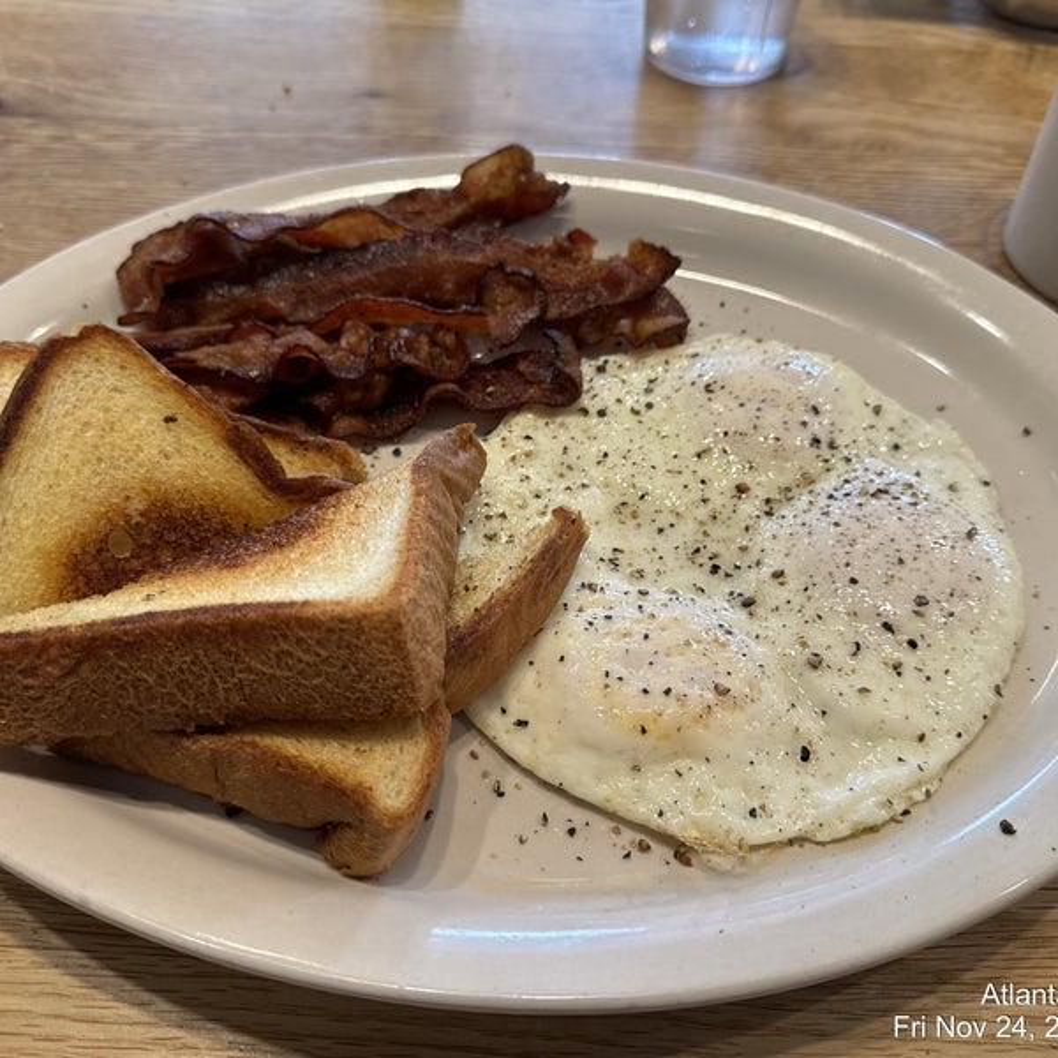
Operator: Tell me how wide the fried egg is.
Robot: 0.140 metres
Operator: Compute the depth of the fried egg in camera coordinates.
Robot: 0.369 metres
